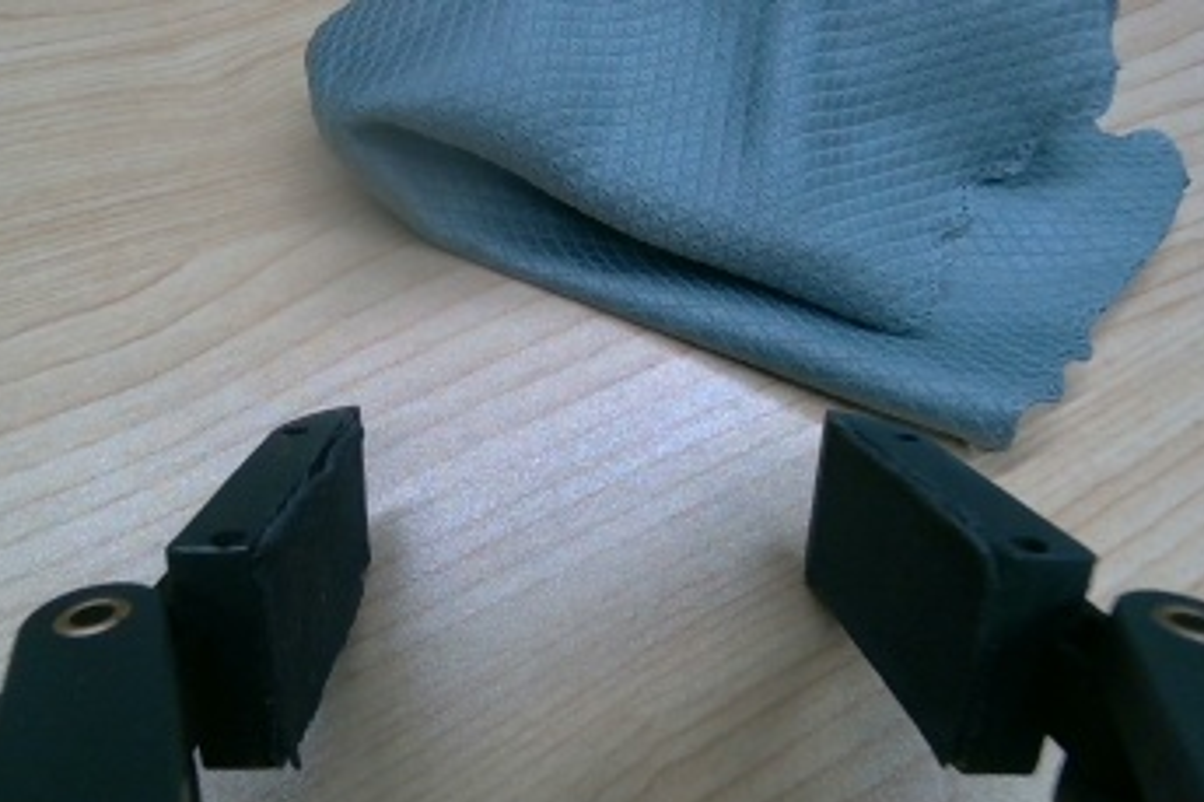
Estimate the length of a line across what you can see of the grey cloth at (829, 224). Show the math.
Real span ≈ 13.7 cm
Edge pixels: (407, 224), (1170, 224)
Span in pixels = 1170 - 407 = 763 px
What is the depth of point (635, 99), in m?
0.122
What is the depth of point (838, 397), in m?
0.121
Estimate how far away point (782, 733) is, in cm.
9.5
